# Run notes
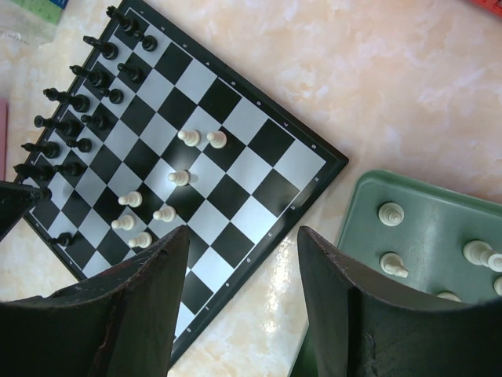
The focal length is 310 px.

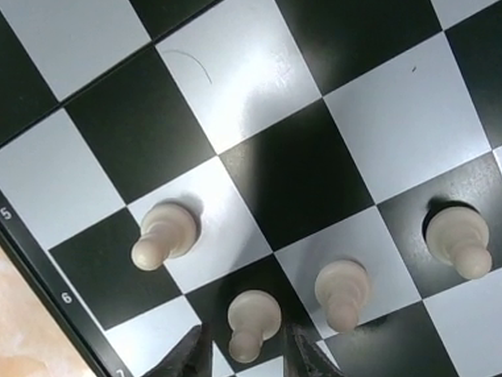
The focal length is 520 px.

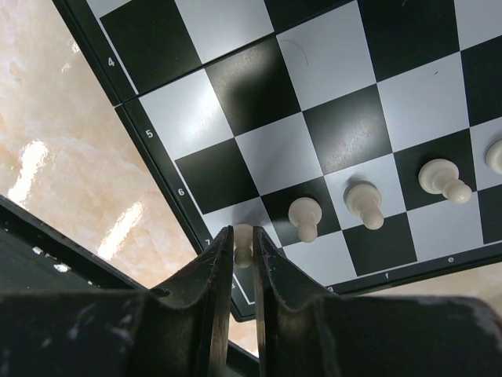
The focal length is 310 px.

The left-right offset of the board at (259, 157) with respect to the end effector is 0.8 centimeters to the right.
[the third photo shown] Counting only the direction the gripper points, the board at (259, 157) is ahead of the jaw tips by 2.2 centimeters.
